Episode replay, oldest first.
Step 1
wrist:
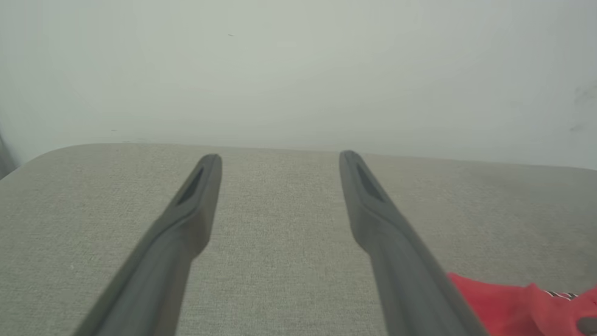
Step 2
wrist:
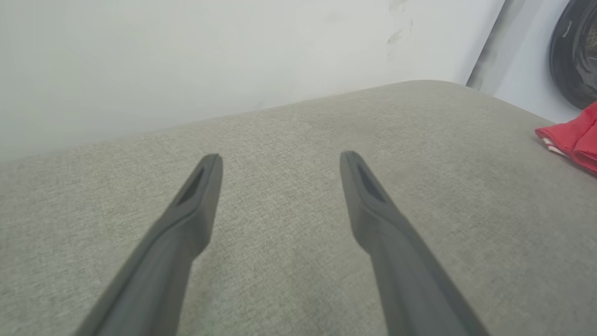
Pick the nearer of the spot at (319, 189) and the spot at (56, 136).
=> the spot at (319, 189)
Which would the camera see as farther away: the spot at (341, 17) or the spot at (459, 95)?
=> The spot at (341, 17) is the farther one.
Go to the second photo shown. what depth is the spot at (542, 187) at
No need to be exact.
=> I'd say 0.27 m.
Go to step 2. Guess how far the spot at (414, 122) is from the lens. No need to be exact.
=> 0.35 m.
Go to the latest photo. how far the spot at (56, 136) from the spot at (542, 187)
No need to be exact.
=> 0.55 m or so.
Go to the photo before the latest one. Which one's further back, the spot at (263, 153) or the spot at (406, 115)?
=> It would be the spot at (406, 115).
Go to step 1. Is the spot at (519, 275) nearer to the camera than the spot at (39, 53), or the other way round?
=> Pretty sure it's the spot at (519, 275).
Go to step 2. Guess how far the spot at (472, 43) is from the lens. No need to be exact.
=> I'd say 0.87 m.
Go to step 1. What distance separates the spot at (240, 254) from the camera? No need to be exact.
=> That's 0.32 m.
